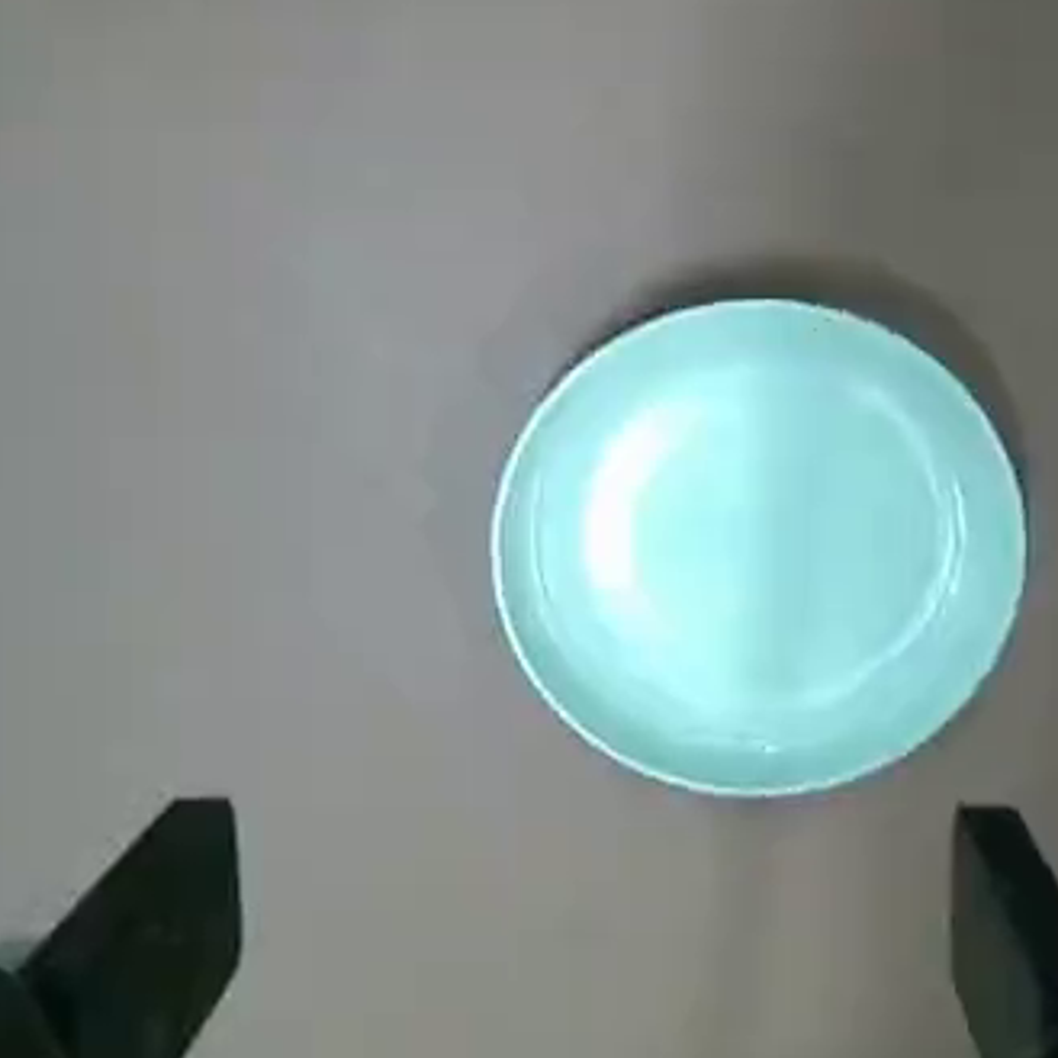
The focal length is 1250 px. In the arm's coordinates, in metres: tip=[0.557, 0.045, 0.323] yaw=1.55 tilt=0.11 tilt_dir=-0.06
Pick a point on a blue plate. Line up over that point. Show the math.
Blue plate: at (760, 522)
Spot straight below the gripper: (664, 354)
Offset right in the picture ≈ 0.037 m
Offset up in the picture ≈ -0.068 m
Picture right, in the arm's axes = (cos(yaw), sin(yaw)) = (cos(1.55), sin(1.55)) = (0.021, 1.000)
Picture up, in the arm's axes = (-sin(yaw), cos(yaw)) = (-1.000, 0.021)
Move = offset right * picture right + offset up * picture up = 0.037 * (0.021, 1.000) + (-0.068) * (-1.000, 0.021) = (0.069, 0.036) m
New position = tip + move = (0.557, 0.045) + (0.069, 0.036) = (0.626, 0.081) m
Distance to move = sqrt(0.069^2 + 0.036^2) = 0.078 m
Lined up before the move (within 0.02 m)? 0.078 >= 0.02, so no
